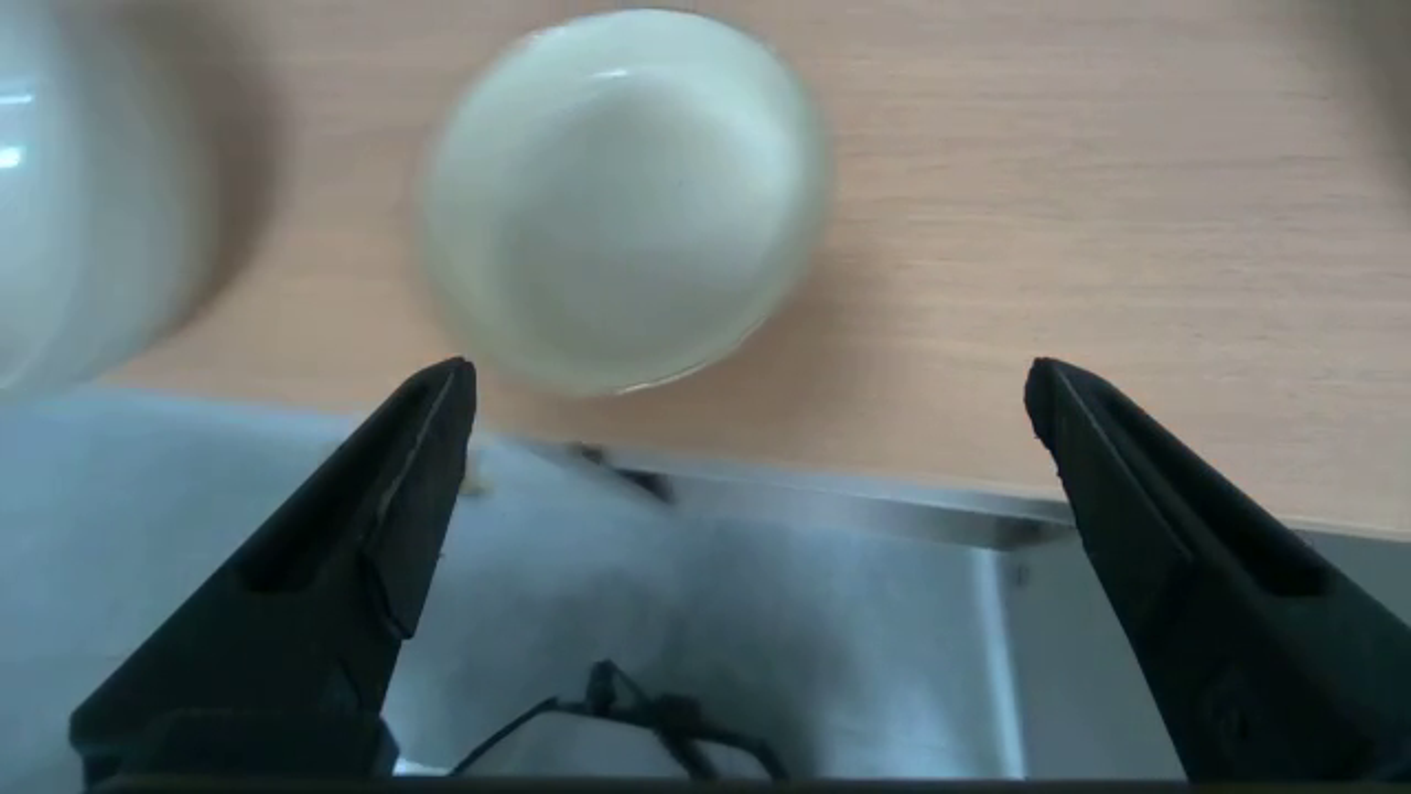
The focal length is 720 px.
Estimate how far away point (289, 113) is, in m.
0.280
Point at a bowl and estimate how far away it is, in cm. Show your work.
Location: (625, 188)
Edges: (422, 202), (825, 202)
Span in the image = 825 - 422 = 403 px
Physical span ≈ 14.0 cm
Depth = focal length * physical span / span in the image = 720 * 14.0 / 403 = 25.0 cm
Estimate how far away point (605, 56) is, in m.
0.255
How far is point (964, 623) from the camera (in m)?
0.878
